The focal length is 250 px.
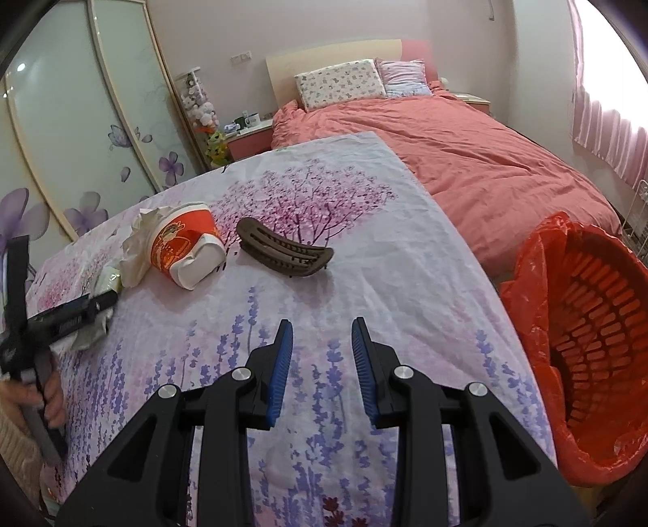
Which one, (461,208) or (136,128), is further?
(136,128)

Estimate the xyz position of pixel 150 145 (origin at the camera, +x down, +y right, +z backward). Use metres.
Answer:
(-0.830, -1.216, -1.290)

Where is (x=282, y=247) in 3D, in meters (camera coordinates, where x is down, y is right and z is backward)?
(-0.013, -0.034, -0.200)

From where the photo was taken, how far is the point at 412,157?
0.832m

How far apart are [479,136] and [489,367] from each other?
1.264m

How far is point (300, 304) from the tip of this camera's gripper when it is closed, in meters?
0.047

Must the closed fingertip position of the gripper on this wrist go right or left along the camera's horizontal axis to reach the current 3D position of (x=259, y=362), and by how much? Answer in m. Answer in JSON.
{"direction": "left", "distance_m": 0.025}

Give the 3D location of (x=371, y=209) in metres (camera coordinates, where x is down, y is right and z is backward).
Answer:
(-0.052, 0.045, -0.229)

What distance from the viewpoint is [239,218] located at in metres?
0.269

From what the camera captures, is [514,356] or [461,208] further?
[461,208]

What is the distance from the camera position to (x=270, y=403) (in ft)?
0.228

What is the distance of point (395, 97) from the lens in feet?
5.122

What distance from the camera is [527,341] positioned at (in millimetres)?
119

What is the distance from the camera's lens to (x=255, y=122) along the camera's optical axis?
5.891ft

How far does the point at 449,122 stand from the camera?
1.105 m

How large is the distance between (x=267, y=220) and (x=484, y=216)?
1.854 ft

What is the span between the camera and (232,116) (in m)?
1.847

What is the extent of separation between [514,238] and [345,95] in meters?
1.677

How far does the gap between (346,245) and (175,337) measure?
16.0cm

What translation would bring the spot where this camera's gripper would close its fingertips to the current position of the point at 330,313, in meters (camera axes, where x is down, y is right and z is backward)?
(-0.004, 0.003, -0.033)

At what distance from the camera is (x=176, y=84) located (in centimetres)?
144.5

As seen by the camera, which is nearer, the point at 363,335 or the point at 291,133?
the point at 363,335

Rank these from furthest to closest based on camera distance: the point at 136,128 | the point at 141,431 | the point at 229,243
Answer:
1. the point at 136,128
2. the point at 229,243
3. the point at 141,431

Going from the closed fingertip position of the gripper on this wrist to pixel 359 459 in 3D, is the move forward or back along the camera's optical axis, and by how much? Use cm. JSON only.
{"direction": "back", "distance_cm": 3.3}

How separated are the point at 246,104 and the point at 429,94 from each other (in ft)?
5.078

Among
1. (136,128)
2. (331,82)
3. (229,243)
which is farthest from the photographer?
(331,82)

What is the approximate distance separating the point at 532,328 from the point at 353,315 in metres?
0.128
